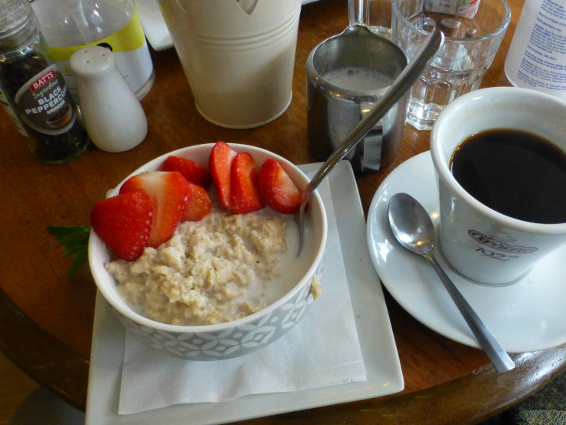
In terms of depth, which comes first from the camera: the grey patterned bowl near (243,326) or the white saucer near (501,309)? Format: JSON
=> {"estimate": "grey patterned bowl"}
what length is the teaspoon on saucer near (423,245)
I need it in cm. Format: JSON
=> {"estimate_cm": 13}
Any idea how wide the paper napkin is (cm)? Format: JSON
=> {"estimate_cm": 14}
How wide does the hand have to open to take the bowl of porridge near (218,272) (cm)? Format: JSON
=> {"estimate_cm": 12}
